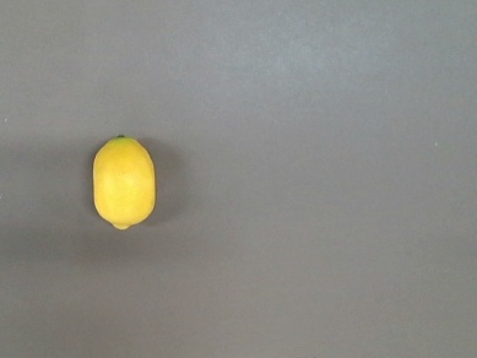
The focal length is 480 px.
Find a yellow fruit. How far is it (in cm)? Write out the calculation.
Location: (125, 188)
Opposite edges: (124, 136), (124, 228)
Apparent size = 228 − 136 = 92 px
Actual size ≈ 8.9 cm
Depth = focal length × actual size ÷ apparent size = 480 × 8.9 ÷ 92 = 46.4 cm
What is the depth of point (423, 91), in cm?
47.0
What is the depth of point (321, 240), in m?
0.51
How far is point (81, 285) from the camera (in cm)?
52.5
